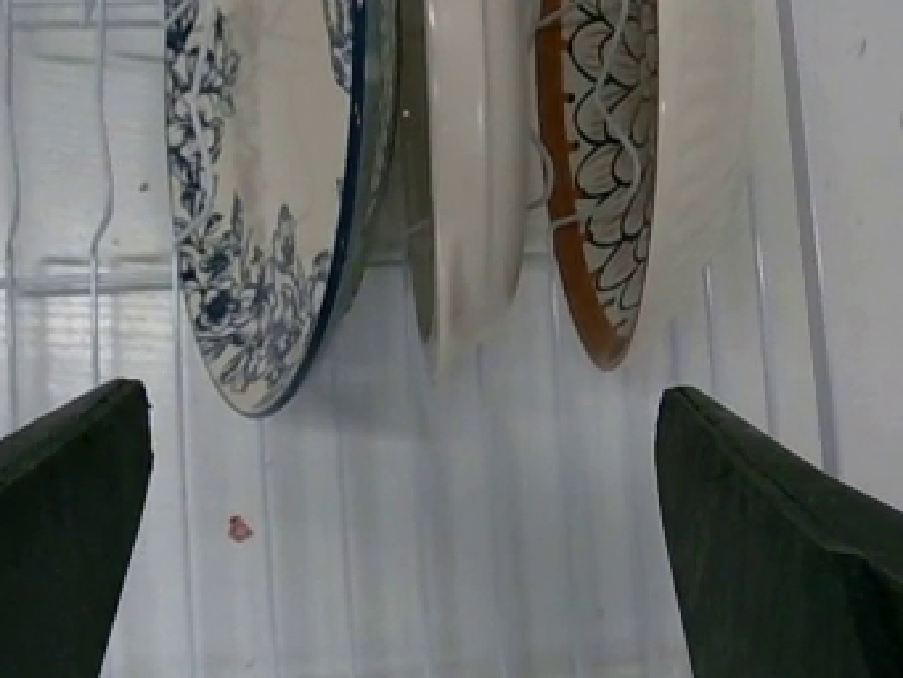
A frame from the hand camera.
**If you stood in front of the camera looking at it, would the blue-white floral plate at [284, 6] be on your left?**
no

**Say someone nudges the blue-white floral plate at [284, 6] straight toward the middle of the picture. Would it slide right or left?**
right

